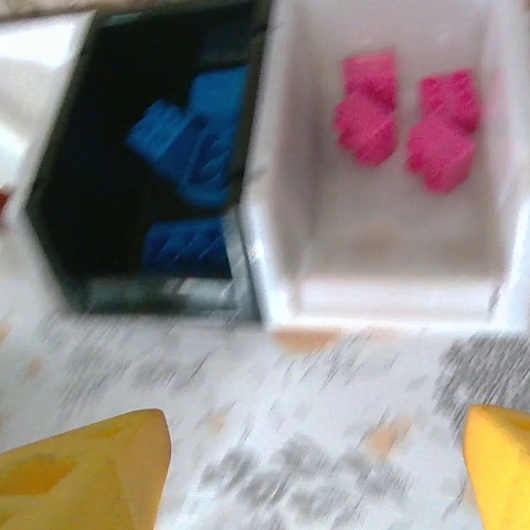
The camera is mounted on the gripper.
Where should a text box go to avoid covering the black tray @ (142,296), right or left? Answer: right
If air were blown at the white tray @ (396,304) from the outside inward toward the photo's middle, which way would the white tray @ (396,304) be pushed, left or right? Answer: left
